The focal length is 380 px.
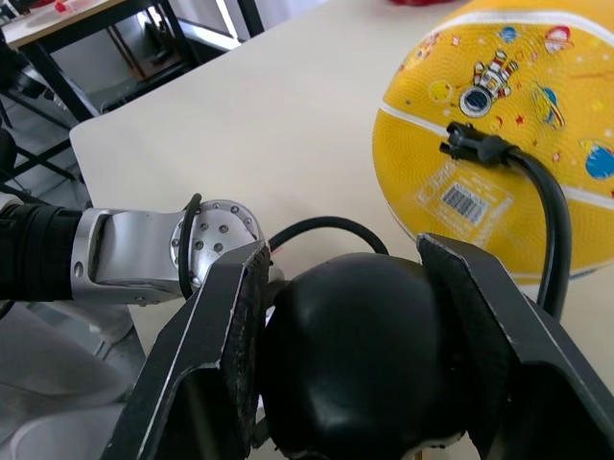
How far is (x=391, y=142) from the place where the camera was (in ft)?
0.770

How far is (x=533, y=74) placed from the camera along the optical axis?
0.167m

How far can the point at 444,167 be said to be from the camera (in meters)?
0.205

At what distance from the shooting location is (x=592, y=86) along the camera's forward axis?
152 millimetres

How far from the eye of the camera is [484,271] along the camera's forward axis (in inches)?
2.76

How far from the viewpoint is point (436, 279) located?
85mm

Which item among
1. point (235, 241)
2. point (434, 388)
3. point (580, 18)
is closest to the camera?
point (434, 388)

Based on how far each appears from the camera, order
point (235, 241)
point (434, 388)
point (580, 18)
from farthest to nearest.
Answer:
point (235, 241) > point (580, 18) > point (434, 388)

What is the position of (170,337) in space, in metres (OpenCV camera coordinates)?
(-0.023, 0.019, 0.062)

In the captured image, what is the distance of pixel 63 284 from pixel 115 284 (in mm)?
30

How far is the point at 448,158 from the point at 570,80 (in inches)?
2.48

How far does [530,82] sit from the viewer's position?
16.8 centimetres

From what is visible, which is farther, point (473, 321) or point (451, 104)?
point (451, 104)

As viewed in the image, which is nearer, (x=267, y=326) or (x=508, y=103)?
(x=267, y=326)

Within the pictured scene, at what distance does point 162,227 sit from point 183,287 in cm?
4.8

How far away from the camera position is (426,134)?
0.214m

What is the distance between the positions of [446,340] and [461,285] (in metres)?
0.011

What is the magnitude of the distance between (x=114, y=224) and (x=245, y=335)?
0.693 feet

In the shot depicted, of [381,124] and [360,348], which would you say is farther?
[381,124]

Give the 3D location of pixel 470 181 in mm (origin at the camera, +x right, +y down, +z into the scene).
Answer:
(84, -23, 193)

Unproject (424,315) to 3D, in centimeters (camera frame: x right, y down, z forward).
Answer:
(2.3, 1.8, 7.4)

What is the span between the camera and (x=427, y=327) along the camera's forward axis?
0.238 ft
